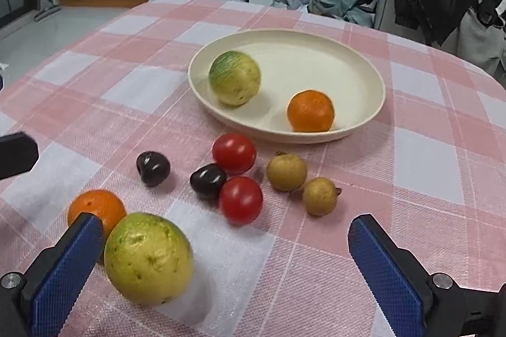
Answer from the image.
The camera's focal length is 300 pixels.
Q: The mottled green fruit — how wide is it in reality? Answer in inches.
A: 2 inches
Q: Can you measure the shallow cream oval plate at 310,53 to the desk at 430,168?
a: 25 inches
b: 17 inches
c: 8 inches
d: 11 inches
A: c
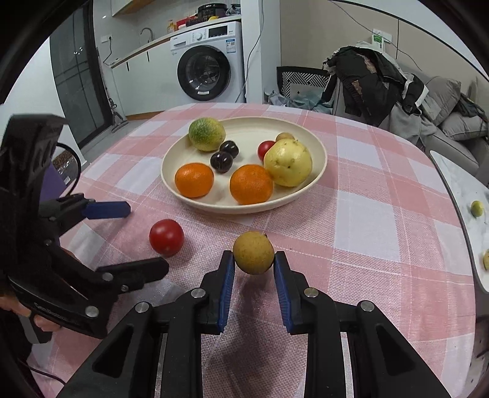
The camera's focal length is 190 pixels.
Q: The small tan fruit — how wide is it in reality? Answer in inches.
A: 1 inch
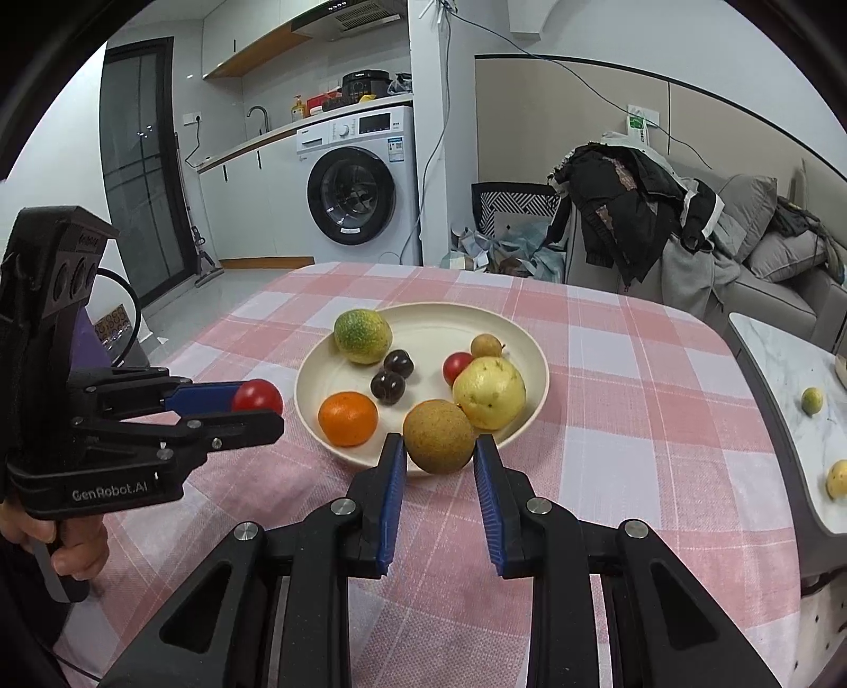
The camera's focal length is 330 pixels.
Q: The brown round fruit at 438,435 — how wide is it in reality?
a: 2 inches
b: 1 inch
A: b
